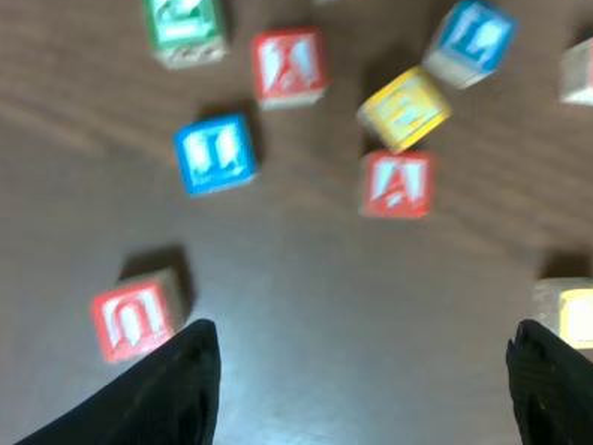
> How far should the jaws open to grab the blue-lettered wooden cube seen at (213, 143)?
Probably around 1.3 in.
> What's the camera's distance to the blue-lettered wooden cube seen at (213, 143)?
The depth is 8.8 in.
> Could you estimate how far the yellow picture cube seen at (403, 113) is from the camera?
Around 9.3 in.
> Distance, the yellow picture cube seen at (403, 113) to the blue-lettered wooden cube seen at (213, 143)?
Approximately 3.6 in.
